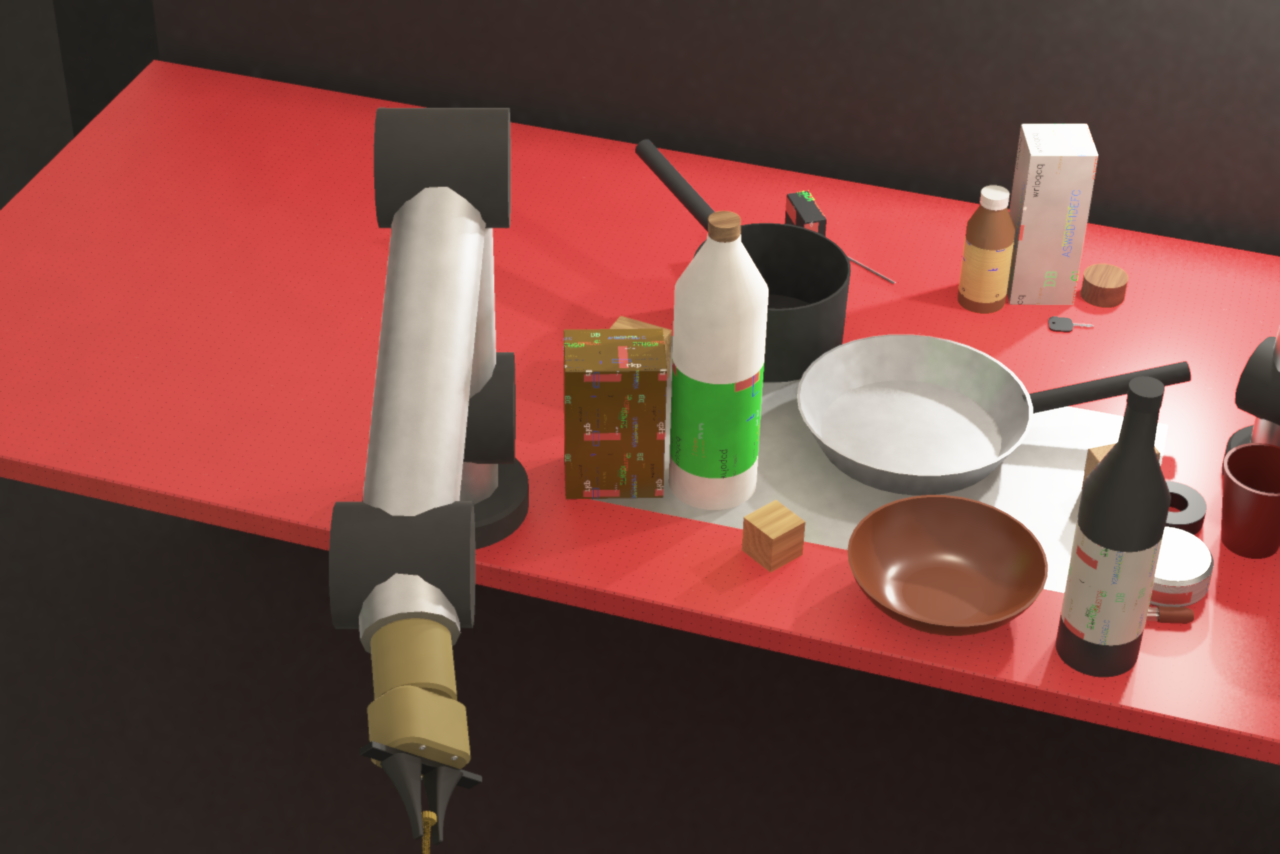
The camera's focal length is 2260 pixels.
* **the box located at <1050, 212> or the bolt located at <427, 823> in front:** bolt
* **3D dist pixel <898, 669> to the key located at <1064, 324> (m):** 0.6
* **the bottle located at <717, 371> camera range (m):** 2.1
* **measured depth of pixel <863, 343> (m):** 2.4
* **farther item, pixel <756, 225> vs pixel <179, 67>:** pixel <179, 67>
